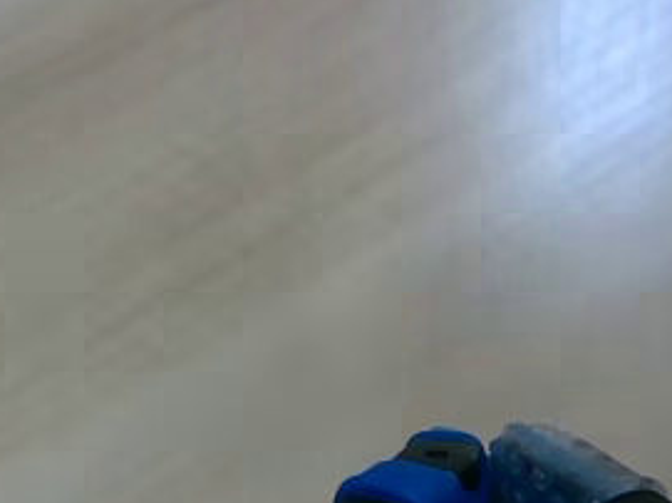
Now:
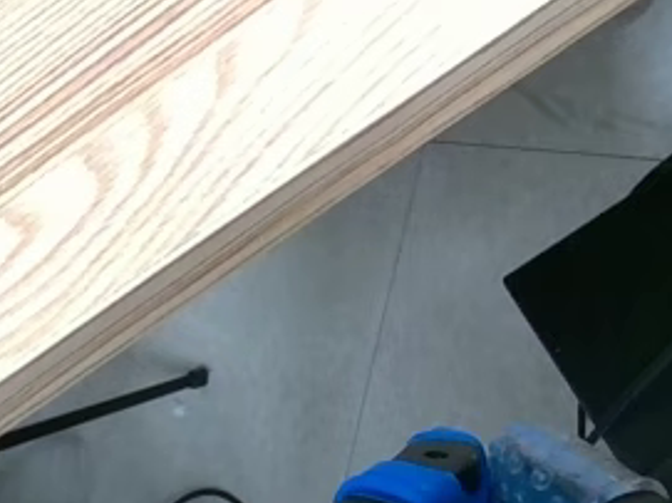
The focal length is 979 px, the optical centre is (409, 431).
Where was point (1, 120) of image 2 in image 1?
out of view
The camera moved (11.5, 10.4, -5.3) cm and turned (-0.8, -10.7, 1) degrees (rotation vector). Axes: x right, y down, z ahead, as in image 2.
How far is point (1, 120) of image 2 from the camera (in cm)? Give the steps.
Match in image 1: out of view, so can't triangulate
Estimated depth ≈ 21.0 cm
